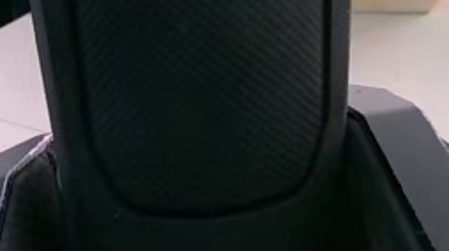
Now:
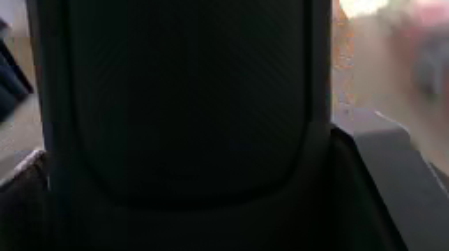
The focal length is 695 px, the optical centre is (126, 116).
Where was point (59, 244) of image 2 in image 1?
on the gripper
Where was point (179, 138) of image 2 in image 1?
moved
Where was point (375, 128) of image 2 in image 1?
on the gripper
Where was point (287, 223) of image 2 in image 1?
on the gripper
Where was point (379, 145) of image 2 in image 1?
on the gripper
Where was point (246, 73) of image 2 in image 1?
on the gripper
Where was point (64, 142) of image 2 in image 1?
on the gripper
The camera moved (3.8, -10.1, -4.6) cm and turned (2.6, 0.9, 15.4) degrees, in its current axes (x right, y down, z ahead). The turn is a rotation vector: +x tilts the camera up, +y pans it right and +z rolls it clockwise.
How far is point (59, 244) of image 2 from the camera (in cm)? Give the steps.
Match in image 1: it moves with the camera, so can't triangulate
Estimated depth ~ 8.3 cm
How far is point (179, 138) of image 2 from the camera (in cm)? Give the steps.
Match in image 1: it moved, so can't triangulate
Estimated depth ~ 7.2 cm
